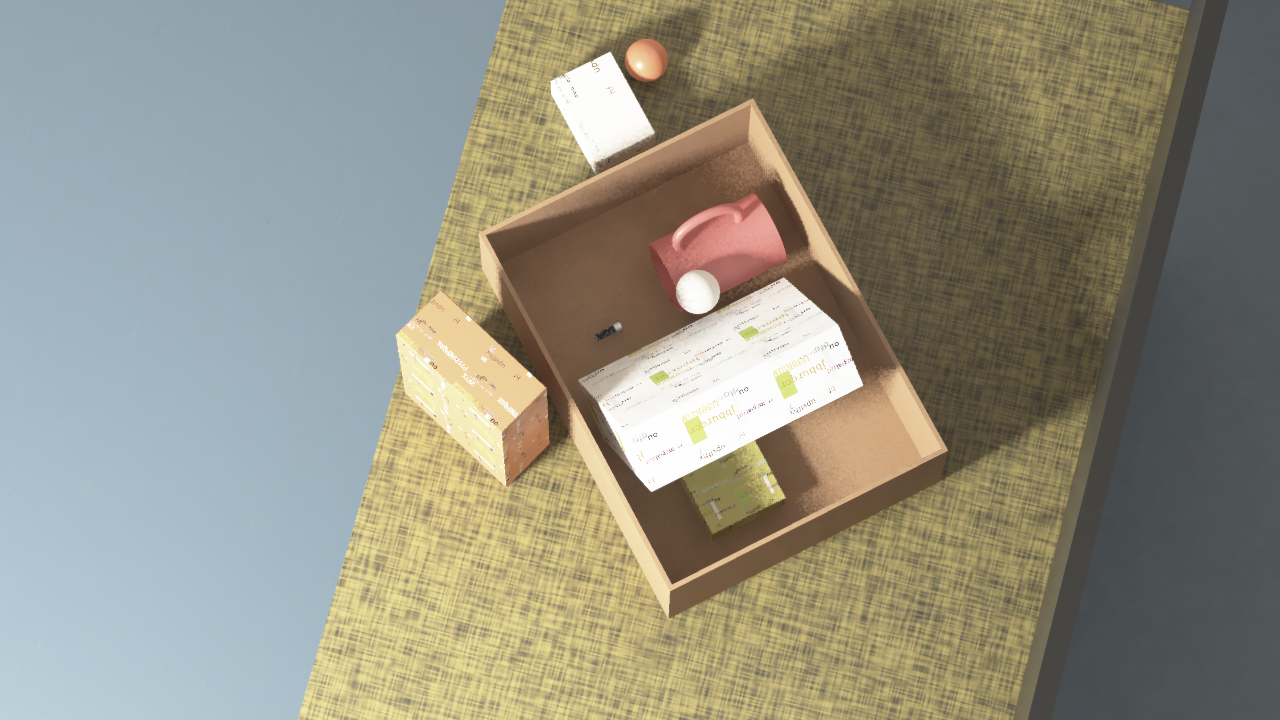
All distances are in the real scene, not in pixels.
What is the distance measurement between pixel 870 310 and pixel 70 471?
1.257 meters

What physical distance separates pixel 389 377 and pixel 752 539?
3.147 ft

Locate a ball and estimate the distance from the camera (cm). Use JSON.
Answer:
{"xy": [697, 291], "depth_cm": 462.3}

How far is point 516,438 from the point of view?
4.549m

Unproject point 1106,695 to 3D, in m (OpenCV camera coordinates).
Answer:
(0.530, 0.381, 5.424)

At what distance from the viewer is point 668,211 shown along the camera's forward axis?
15.594 feet

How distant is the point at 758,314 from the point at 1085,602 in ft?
3.160

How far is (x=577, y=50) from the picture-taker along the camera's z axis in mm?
4802

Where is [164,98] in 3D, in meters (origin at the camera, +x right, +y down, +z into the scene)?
(-0.559, -0.307, 5.612)

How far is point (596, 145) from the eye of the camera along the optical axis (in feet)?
15.527

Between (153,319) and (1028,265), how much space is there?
1.240m

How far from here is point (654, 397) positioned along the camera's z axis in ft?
14.933

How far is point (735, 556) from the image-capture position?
4538 millimetres

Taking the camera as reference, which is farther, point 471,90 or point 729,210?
point 471,90

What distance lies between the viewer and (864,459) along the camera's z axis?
4.685 m

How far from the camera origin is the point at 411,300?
218.36 inches

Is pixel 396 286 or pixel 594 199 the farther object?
pixel 396 286
